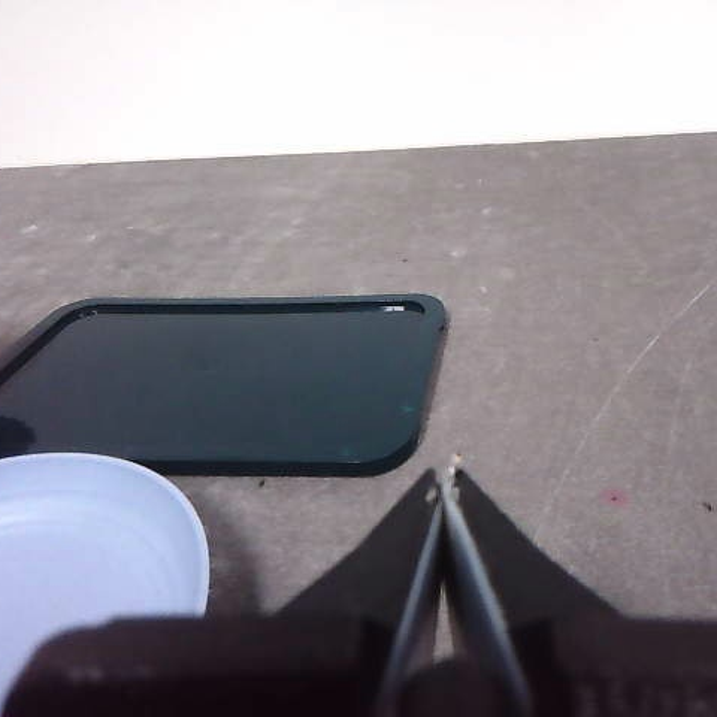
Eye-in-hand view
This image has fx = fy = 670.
[request] How do I reposition the tool tip sideways and up or down so it's aimed at the plate seen at [70, 538] (millimeters)?
[reply] 163mm to the left, then 109mm down
[request] How far do the arm's fingertips sit from the black tray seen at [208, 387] (millimeters)?
[reply] 283mm
[request] How much does the wrist need to advance for the fingertips to be even with the plate seen at [70, 538] (millimeters)?
[reply] 143mm
